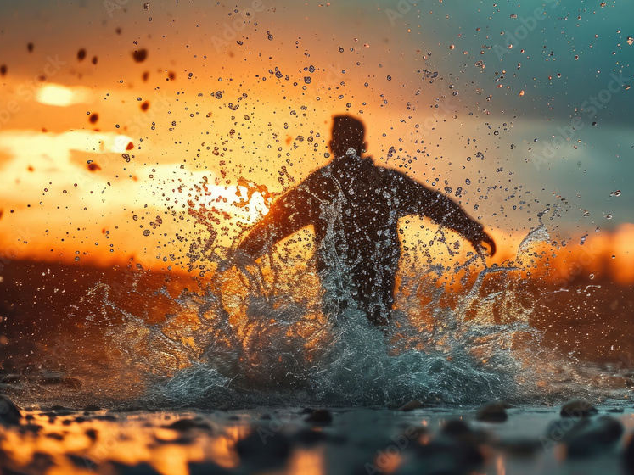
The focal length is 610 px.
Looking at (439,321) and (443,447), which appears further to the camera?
(439,321)

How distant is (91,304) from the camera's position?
6223mm

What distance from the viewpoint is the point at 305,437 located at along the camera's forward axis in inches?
118

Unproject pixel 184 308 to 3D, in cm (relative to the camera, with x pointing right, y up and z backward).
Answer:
(-106, -57, -493)

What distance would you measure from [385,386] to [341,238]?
1435 millimetres

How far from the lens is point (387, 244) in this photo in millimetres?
5261

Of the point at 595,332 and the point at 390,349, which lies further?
the point at 595,332

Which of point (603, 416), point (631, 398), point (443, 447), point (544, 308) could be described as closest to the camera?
point (443, 447)

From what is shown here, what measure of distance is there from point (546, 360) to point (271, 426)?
351 cm

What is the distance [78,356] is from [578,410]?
4935 mm

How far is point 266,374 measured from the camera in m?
4.61

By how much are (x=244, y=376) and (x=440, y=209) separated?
2273 millimetres

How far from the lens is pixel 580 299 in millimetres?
11815

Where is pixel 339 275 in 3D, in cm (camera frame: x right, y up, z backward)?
(19, -32, -518)

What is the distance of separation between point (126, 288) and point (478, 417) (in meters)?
3.48

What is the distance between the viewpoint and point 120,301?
5.23 m

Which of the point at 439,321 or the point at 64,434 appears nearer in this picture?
the point at 64,434

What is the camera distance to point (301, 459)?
256cm

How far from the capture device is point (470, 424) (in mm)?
3251

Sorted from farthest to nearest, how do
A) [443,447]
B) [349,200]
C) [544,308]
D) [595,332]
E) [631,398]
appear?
[595,332]
[544,308]
[349,200]
[631,398]
[443,447]

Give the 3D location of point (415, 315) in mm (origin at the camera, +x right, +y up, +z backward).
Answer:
(838, -660, -5121)

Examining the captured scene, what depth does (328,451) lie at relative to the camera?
2686 mm

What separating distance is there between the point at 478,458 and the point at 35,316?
6.52 m
